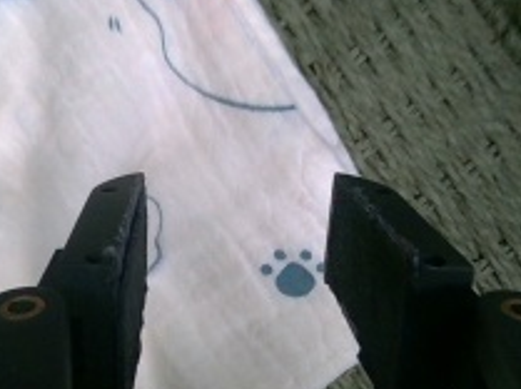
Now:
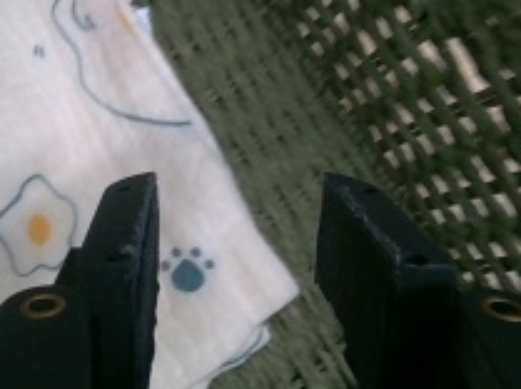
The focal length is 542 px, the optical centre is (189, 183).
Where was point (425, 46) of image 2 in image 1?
out of view
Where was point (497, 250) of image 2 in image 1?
out of view
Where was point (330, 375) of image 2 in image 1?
hidden
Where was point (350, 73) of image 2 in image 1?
out of view
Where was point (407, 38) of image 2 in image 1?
out of view
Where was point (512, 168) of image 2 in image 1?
out of view
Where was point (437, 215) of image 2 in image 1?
out of view
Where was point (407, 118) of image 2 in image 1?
out of view
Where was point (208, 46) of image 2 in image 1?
out of view
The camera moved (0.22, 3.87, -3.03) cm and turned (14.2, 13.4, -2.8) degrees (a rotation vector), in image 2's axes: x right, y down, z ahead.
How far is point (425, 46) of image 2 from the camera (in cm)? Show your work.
In image 1: out of view, so can't triangulate
Estimated depth ~ 16.5 cm
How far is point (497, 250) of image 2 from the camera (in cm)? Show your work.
In image 1: out of view, so can't triangulate
Estimated depth ~ 18.7 cm
